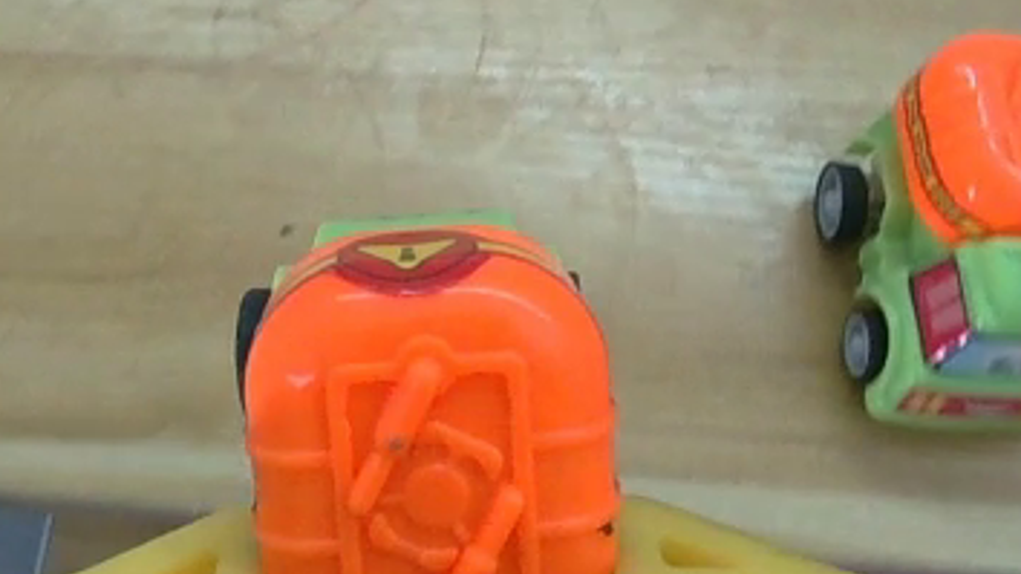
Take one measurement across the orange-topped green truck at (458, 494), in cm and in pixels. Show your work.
True size ≈ 2.4 cm
Endpoints: (257, 510), (616, 482)
Size in pixels = √((616 − 257)² + (510 − 482)²) = 360 px
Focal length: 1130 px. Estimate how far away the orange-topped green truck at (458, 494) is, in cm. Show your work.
Depth = focal length × true size ÷ size in pixels = 1130 × 2.4 ÷ 360 = 7.5 cm
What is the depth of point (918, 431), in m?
0.17
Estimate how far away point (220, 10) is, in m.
0.20
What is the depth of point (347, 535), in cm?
7.3
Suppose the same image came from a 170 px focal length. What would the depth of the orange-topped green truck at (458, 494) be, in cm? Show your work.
Depth = focal length × true size ÷ size in pixels = 170 × 2.4 ÷ 360 = 1.1 cm
